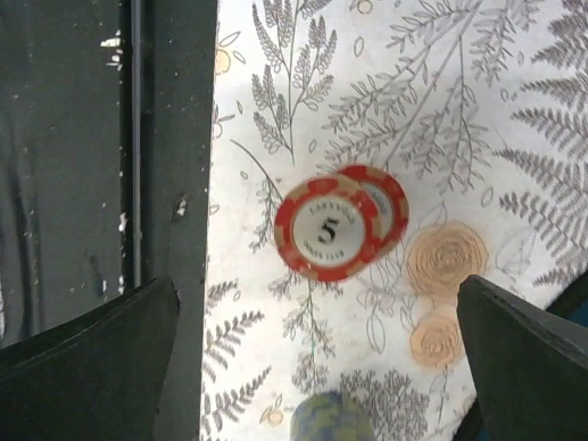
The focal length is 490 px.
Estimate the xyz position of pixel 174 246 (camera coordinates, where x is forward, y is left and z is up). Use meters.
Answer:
(0.237, 0.056, -0.012)

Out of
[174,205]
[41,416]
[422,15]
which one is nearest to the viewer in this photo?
[41,416]

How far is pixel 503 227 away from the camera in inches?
8.95

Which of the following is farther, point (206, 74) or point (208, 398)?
point (208, 398)

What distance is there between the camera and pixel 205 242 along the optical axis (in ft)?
0.77

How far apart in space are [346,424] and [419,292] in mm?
70

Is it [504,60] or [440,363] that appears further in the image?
[440,363]

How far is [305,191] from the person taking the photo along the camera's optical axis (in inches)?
7.07

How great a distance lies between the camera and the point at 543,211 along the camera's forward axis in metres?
0.23

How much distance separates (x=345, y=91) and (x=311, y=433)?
0.15 metres

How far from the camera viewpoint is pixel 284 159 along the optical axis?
0.23m

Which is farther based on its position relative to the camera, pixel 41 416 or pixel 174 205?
pixel 174 205

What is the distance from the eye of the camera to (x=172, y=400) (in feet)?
0.83

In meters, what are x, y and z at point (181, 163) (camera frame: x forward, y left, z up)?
(0.230, 0.052, 0.026)

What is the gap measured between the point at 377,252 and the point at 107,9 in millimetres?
154

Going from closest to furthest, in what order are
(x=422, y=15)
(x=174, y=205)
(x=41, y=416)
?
1. (x=41, y=416)
2. (x=422, y=15)
3. (x=174, y=205)

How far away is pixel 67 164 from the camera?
22.7 cm

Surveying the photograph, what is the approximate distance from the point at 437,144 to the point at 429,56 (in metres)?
0.04

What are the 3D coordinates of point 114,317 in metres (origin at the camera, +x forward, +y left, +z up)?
(0.108, 0.039, -0.021)

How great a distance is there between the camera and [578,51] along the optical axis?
21.0 cm

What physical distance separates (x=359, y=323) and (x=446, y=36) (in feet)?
0.45

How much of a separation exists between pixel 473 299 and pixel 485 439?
15.4cm

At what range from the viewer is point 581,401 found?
7.6 cm
